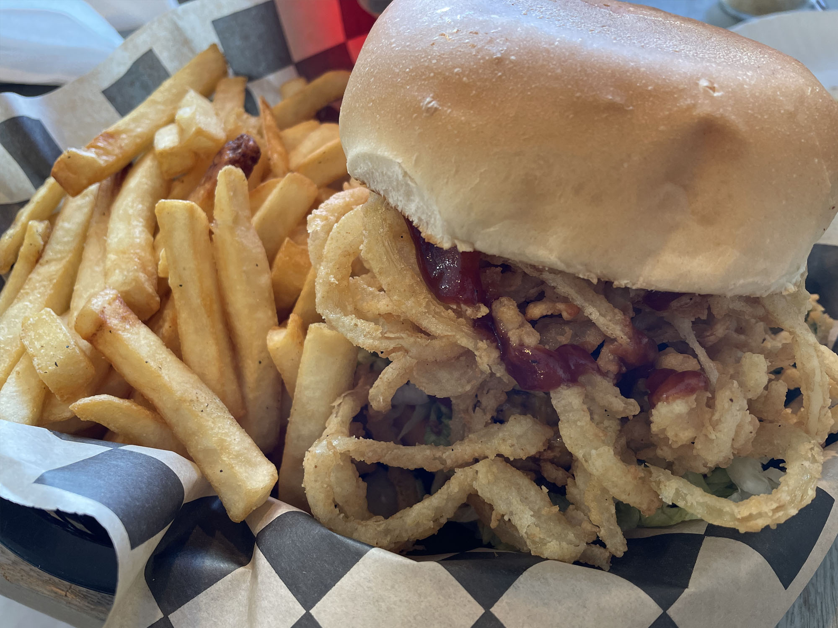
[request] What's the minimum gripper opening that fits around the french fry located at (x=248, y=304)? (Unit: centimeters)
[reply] I'd say 1.2 cm.
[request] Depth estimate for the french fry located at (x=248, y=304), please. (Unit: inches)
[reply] Roughly 7.2 in from the viewpoint.
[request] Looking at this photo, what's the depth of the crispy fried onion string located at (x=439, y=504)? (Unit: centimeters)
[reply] 15.7 cm from the camera.
